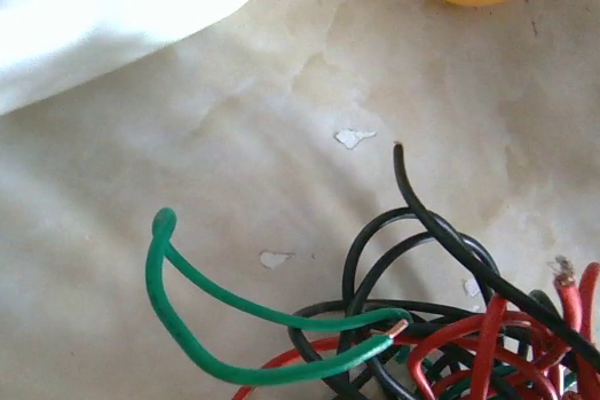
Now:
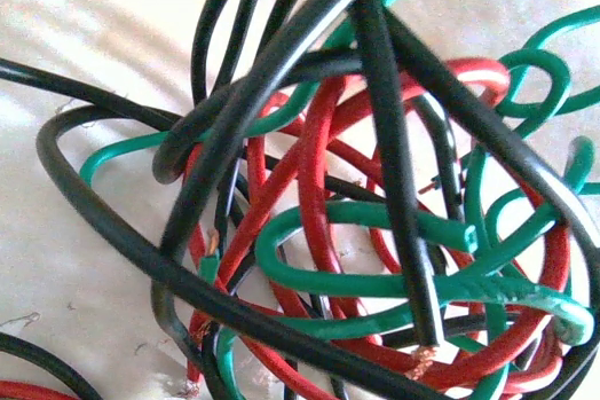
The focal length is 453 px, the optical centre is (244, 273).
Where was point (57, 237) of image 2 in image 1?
[319, 207]
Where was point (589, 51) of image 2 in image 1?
out of view
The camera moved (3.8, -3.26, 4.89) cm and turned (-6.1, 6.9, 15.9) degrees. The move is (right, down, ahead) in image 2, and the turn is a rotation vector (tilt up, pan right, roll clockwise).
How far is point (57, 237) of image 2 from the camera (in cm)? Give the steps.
In image 1: (319, 207)
Lens distortion: small
Without the rotation = (319, 207) rotated by (6.1, -6.9, -15.9) degrees = (238, 147)
Disparity in x = 238 - 57 = 181 px
Pixels from centre = 238 - 244 = -6 px
Depth = (focal length * move right - pixels from centre * move ahead) / disparity = (453 * 3.8 - (-6) * 4.89) / 181 = (1721.4 - (-29.34)) / 181 = 1750.74 / 181 = 9.7 cm
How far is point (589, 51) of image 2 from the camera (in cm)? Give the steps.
In image 1: out of view, so can't triangulate
Depth by eye ≈ 19.9 cm
